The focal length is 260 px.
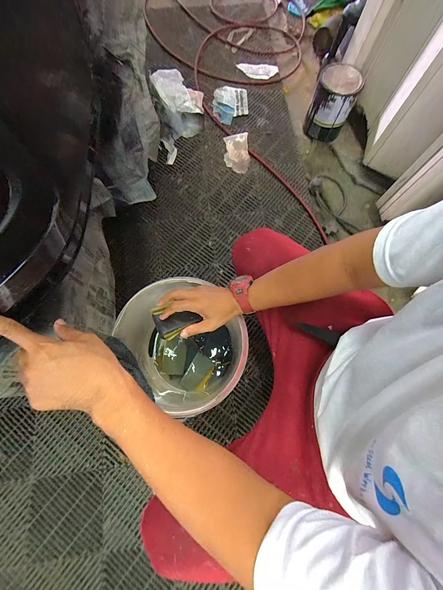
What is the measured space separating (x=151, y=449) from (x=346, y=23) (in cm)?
139.1

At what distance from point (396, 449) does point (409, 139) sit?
96.7cm

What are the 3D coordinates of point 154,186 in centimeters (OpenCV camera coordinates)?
(-26.1, -41.9, 100.0)

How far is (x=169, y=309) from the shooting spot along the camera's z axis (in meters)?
0.526

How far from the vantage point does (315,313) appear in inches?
20.61

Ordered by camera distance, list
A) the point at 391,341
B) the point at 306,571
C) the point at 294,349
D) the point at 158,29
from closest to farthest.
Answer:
the point at 306,571 < the point at 391,341 < the point at 294,349 < the point at 158,29

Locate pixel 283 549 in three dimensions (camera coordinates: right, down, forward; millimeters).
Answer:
(53, 219, 221)

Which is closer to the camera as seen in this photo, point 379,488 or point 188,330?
point 379,488

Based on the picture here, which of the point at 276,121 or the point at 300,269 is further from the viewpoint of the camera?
the point at 276,121

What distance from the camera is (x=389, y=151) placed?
880mm

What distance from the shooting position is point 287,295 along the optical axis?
468 millimetres

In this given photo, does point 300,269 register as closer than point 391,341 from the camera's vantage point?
No

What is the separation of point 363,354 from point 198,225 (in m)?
0.768

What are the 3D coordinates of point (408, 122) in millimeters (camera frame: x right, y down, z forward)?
(574, -530, 793)

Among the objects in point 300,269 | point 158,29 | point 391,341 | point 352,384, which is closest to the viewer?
point 391,341

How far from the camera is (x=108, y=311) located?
671 millimetres

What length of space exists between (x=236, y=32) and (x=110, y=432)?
1.756 meters

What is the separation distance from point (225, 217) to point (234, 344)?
1.604ft

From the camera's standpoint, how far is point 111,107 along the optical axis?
542 mm

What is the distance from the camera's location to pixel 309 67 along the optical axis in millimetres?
1169

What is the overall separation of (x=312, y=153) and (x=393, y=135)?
301 millimetres

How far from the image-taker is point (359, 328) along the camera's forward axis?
0.458 metres

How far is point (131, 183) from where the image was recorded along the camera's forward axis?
2.294ft
